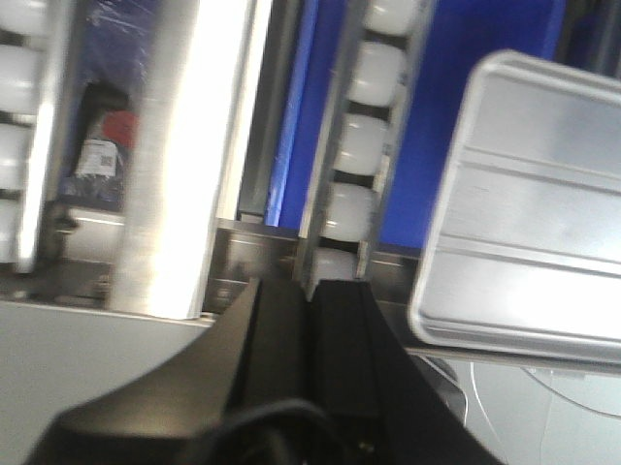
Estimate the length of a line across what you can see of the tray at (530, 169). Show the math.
True size ≈ 15.2 cm
Edge pixels: (510, 363), (542, 60)
Size in the image = sqrt((542 - 510)^2 + (363 - 60)^2) = 305 px
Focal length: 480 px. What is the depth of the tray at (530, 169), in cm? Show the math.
Depth = focal length * true size / size in the image = 480 * 15.2 / 305 = 23.9 cm
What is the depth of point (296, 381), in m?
0.08
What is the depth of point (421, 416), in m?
0.07
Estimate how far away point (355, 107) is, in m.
0.25
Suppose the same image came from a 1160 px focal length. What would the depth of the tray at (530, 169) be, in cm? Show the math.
Depth = focal length * true size / size in the image = 1160 * 15.2 / 305 = 57.8 cm
